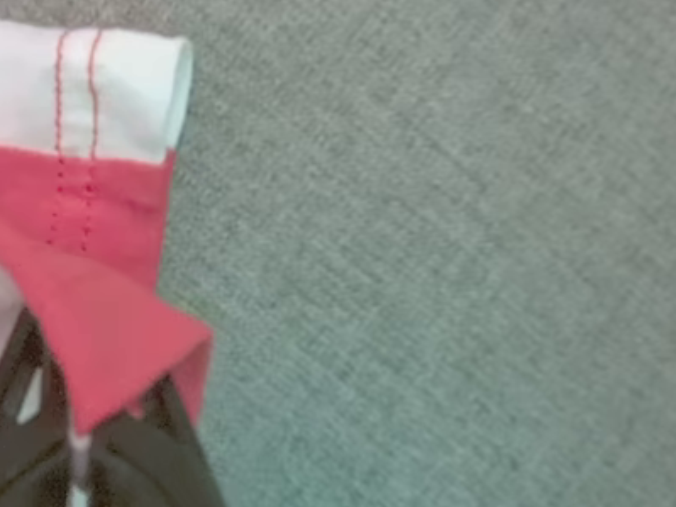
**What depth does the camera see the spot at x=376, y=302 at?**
14.7 cm

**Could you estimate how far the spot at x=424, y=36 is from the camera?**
15.3 cm

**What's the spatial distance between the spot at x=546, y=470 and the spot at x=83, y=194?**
8.7 cm

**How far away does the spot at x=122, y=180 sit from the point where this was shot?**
13.7 cm

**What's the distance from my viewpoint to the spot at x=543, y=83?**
15.7 cm

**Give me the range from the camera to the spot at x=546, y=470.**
15.1 cm

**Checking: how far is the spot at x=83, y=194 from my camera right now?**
13.6 cm

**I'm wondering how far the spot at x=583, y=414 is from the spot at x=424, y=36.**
6.7 cm

